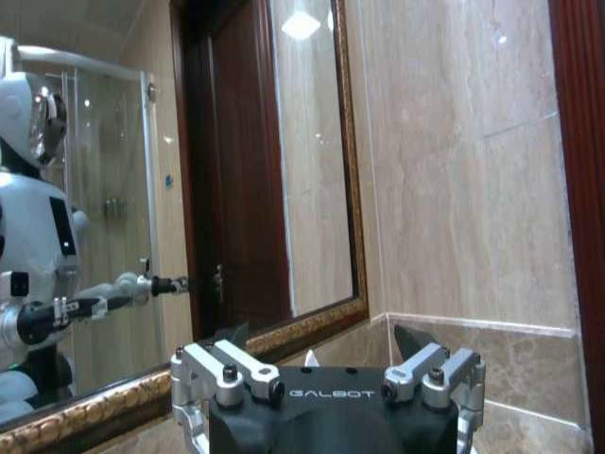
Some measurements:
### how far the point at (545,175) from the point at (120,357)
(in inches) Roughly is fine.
Approximately 81 in.

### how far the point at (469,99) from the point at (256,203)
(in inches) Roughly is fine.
Approximately 33 in.

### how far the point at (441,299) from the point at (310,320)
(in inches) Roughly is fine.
Approximately 12 in.

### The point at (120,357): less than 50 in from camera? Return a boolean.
False

